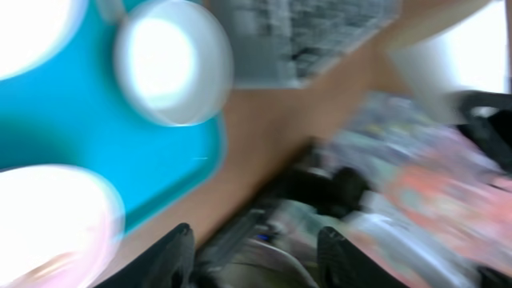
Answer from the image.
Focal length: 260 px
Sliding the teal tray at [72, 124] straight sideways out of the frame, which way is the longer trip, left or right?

right

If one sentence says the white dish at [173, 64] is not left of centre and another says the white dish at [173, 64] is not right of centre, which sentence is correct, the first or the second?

the second

